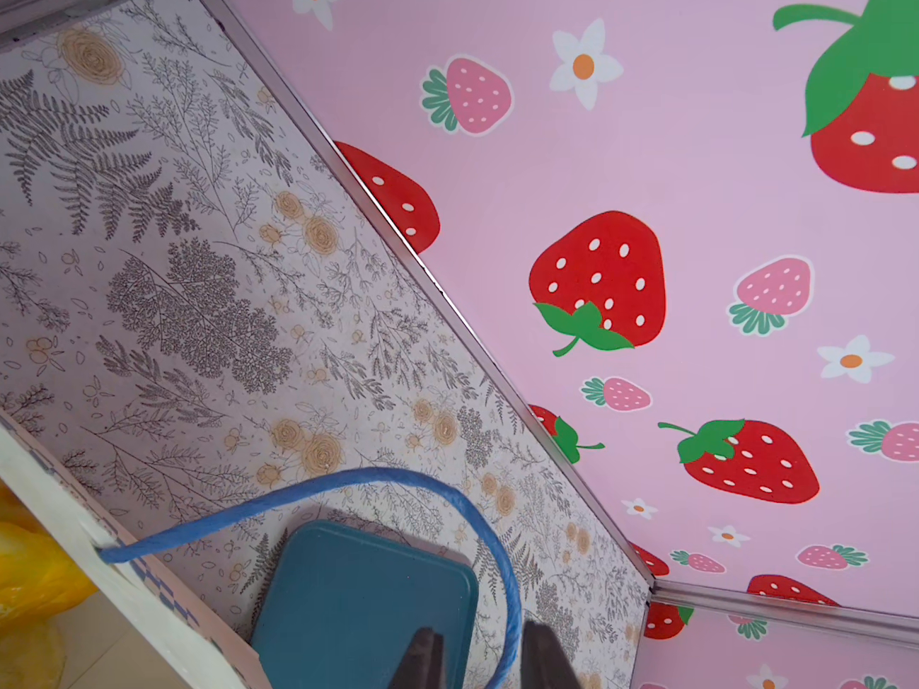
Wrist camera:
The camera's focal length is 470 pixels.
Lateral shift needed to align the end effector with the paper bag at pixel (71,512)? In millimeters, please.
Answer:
For the paper bag at pixel (71,512): 123 millimeters left.
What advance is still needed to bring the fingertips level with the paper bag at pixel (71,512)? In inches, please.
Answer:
1.8 inches along the approach axis.
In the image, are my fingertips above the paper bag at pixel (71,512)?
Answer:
No.
